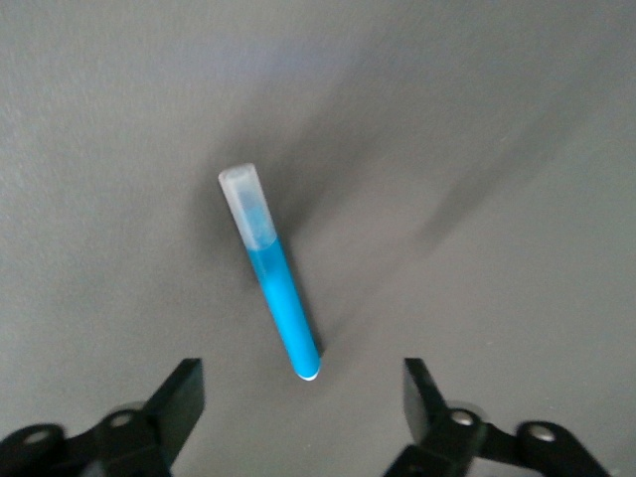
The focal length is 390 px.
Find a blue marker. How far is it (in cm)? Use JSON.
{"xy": [271, 276], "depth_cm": 18.9}
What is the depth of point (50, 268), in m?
0.164
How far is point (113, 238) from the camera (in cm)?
16.5
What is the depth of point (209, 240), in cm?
17.7
